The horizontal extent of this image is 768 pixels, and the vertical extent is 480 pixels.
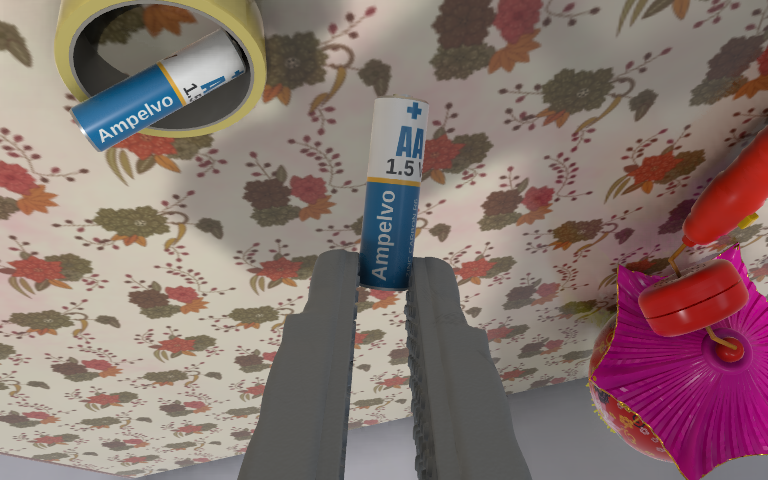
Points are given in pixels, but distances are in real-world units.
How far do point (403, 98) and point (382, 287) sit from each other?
4.8 cm

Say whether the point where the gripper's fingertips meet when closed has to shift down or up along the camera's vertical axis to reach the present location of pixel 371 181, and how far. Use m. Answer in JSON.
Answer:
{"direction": "up", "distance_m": 0.026}

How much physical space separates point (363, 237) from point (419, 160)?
2.5 centimetres

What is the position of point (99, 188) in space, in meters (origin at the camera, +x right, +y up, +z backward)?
(-0.112, 0.020, -0.241)

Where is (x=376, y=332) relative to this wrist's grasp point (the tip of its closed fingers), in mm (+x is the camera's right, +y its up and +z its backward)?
(-5, -51, -248)

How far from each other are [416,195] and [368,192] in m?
0.012

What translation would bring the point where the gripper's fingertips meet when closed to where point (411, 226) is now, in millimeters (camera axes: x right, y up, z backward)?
(7, 15, 10)

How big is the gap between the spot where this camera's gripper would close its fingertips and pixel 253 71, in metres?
0.072

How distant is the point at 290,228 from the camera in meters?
0.287

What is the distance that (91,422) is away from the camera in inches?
19.31

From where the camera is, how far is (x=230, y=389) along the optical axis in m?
0.472

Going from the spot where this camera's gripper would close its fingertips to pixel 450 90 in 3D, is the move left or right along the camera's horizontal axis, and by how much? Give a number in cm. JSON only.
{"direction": "right", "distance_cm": 2.5}

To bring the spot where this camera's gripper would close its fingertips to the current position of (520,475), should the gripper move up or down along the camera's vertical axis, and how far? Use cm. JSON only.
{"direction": "down", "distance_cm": 2.3}

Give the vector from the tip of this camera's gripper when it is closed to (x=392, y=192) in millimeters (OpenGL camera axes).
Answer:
(2, 23, 14)

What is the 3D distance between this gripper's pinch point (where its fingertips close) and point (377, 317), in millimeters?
230

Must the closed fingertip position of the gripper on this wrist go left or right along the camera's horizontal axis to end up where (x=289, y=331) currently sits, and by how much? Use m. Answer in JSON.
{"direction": "left", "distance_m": 0.019}

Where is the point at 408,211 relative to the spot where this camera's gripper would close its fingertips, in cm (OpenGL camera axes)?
(0.7, 1.9, 1.2)

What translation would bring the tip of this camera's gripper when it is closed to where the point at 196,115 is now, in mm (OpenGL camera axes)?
(-60, 51, -28)

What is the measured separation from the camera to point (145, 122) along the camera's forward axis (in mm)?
176

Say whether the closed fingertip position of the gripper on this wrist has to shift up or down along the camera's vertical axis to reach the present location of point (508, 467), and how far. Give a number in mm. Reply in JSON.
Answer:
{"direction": "down", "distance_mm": 22}
